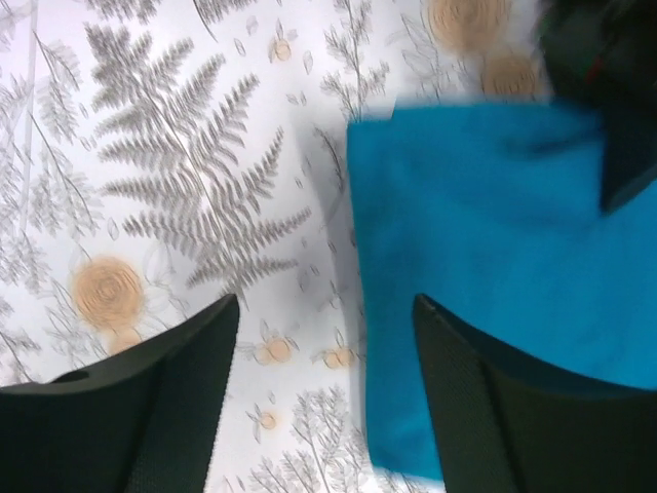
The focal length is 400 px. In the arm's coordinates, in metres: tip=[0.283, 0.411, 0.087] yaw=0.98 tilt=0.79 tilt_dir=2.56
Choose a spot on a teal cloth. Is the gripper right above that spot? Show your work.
Teal cloth: pixel (477, 216)
Going straight down, the gripper lands at: (327, 277)
Error right in the picture ≈ 0.070 m
Error up in the picture ≈ 0.032 m
Picture right, in the arm's axes = (cos(yaw), sin(yaw)) = (cos(0.98), sin(0.98)) = (0.557, 0.830)
Picture up, in the arm's axes = (-sin(yaw), cos(yaw)) = (-0.830, 0.557)
Move = error right × picture right + error up × picture up = 0.070 × (0.557, 0.830) + 0.032 × (-0.830, 0.557) = (0.012, 0.076) m
New position = tip + move = (0.283, 0.411) + (0.012, 0.076) = (0.295, 0.487) m
Distance to move = √(0.012² + 0.076²) = 0.077 m
Lined up (within 0.02 m)? 0.077 ≥ 0.02, so no
